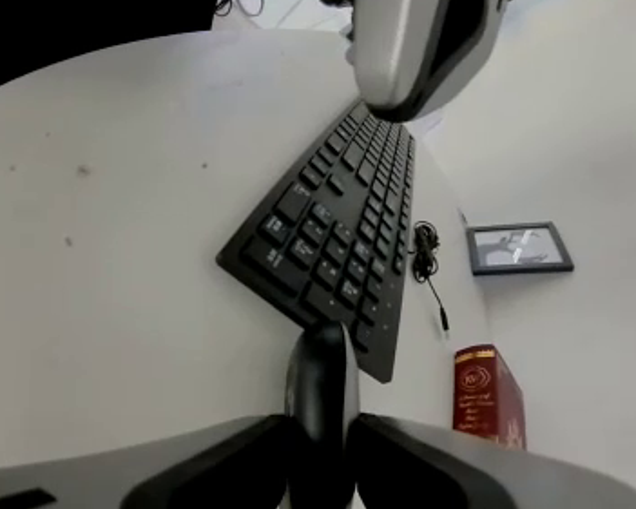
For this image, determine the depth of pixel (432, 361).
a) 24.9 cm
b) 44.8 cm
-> a
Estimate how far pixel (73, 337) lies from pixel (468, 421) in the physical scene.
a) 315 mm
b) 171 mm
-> a
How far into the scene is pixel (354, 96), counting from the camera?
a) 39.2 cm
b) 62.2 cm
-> a
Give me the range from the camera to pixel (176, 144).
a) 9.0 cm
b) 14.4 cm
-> b
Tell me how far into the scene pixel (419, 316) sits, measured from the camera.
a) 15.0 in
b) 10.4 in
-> b
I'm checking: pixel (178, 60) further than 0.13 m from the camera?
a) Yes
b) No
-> a
